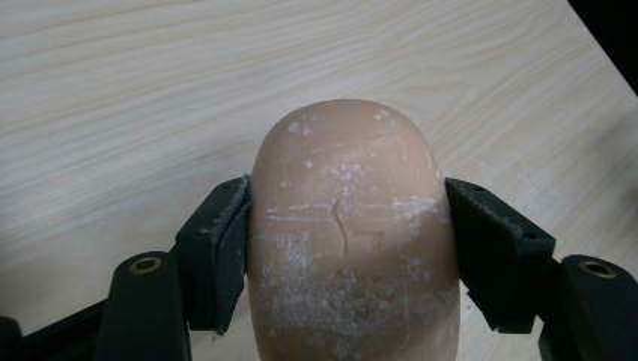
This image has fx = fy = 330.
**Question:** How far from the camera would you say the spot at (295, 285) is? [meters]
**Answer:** 0.075 meters

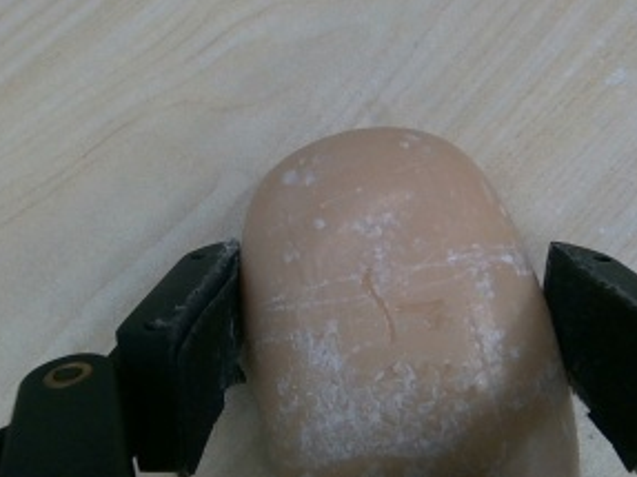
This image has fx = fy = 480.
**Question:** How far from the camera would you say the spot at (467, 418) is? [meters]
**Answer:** 0.069 meters

